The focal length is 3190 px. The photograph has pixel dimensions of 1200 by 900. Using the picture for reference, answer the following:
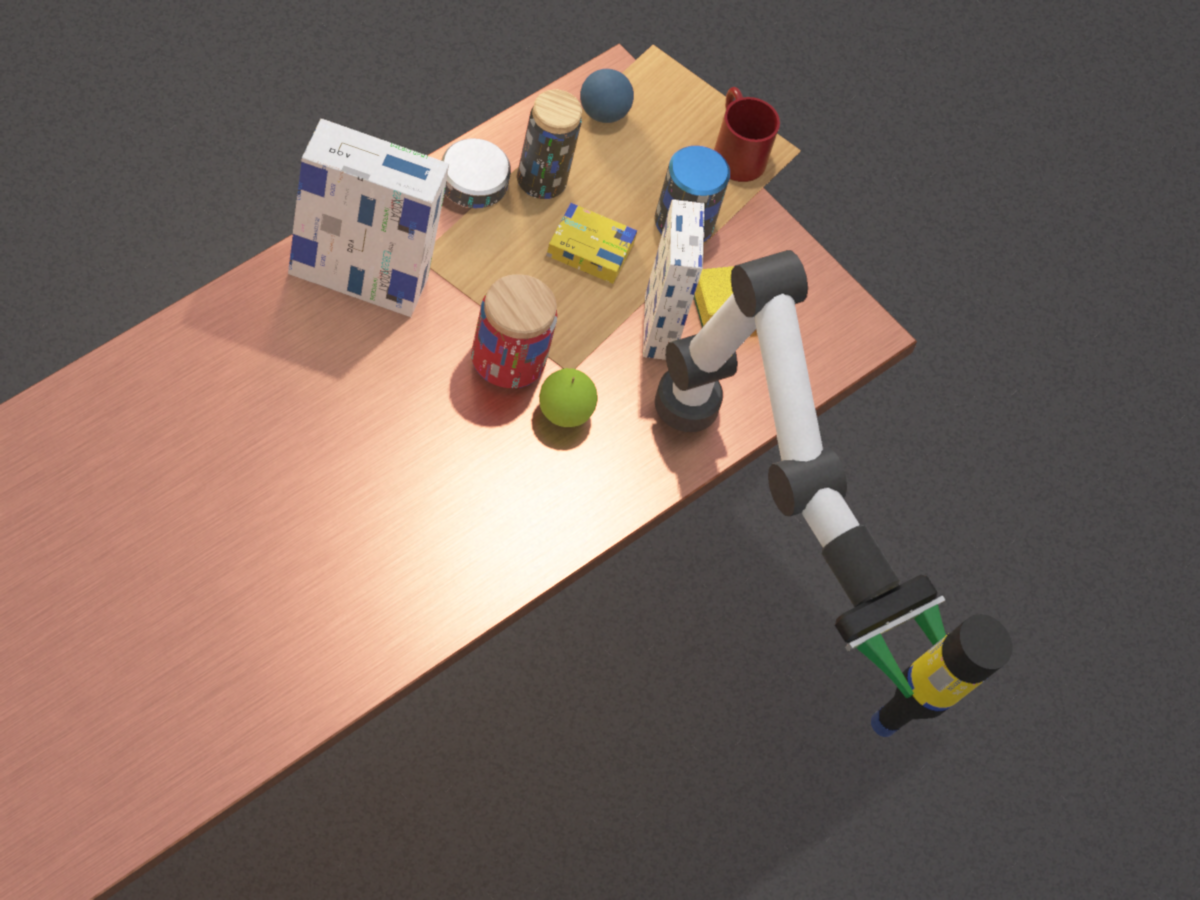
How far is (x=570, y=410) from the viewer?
3.64m

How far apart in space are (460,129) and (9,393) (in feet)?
2.64

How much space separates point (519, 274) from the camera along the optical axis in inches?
143.60

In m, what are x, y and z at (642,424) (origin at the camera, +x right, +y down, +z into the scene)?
(0.049, -0.030, 3.704)

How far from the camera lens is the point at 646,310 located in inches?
148.42

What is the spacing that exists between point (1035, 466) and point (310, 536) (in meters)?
1.37

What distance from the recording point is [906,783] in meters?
4.24

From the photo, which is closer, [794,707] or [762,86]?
[794,707]

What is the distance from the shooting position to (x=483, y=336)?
143.37 inches

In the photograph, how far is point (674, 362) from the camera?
363.7cm

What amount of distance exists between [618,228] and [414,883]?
88.7cm

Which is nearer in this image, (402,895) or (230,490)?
(230,490)

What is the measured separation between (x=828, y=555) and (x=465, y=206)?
0.74 metres

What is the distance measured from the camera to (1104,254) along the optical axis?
4768mm

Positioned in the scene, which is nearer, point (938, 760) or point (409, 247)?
point (409, 247)

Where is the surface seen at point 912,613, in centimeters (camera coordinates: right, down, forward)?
(32.8, 17.1, 334.4)

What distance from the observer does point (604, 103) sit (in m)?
3.88
